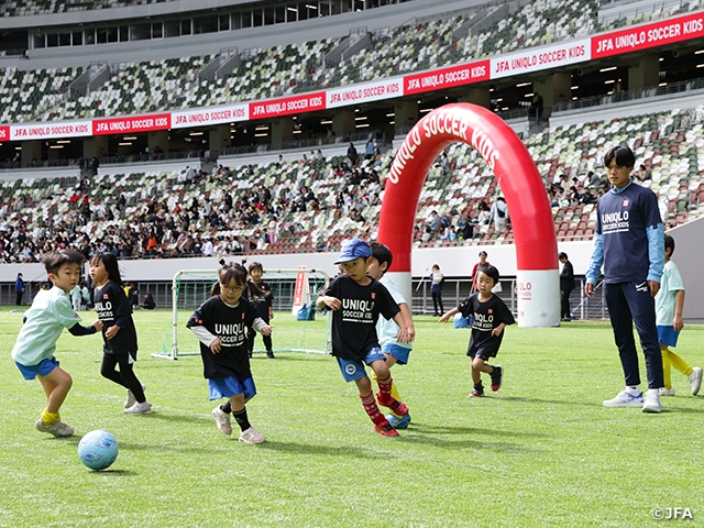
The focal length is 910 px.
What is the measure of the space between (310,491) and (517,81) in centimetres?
3757

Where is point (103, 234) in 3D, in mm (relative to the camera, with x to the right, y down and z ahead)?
(-12403, -1458, 45594)

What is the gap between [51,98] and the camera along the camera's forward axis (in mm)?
55688

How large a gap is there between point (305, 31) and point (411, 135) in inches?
1127

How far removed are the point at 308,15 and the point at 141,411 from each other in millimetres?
46750

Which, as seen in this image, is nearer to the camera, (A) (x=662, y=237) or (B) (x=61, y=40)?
(A) (x=662, y=237)

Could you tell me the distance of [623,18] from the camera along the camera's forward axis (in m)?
35.3

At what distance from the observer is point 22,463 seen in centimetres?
570

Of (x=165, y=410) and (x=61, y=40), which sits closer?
(x=165, y=410)

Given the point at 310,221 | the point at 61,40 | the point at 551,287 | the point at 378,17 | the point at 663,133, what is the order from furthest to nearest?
the point at 61,40 → the point at 378,17 → the point at 310,221 → the point at 663,133 → the point at 551,287

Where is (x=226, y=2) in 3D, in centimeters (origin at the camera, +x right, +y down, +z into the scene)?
(-732, -1519, 5303)

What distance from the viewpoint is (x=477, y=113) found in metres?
23.0

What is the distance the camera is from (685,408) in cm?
805

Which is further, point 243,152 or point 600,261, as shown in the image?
point 243,152

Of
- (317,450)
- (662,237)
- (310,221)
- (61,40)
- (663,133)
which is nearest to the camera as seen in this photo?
(317,450)

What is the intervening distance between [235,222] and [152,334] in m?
22.1

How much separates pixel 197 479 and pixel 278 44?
161 ft

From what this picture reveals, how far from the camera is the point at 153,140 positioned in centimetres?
5581

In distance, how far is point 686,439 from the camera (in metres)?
6.47

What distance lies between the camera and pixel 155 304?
1651 inches

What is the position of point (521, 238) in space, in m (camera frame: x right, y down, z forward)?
(4.00, -0.61, 21.47)

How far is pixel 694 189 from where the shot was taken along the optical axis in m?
25.8

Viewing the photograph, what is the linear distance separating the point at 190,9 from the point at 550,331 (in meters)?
40.7
